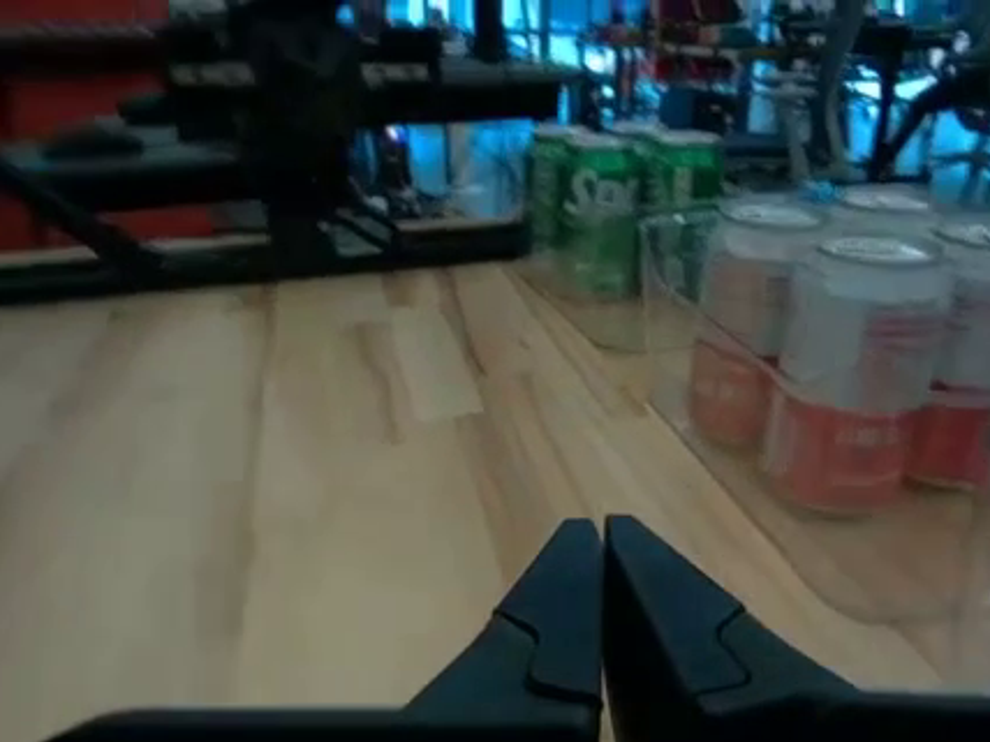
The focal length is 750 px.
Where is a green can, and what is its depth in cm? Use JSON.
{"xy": [602, 197], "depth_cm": 58.1}
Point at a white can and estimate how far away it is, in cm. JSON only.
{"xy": [875, 285], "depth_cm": 30.4}
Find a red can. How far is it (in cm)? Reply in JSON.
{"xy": [833, 458], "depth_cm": 33.9}
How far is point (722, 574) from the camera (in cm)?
32.6
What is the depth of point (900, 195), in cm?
40.0
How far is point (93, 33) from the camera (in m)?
2.354
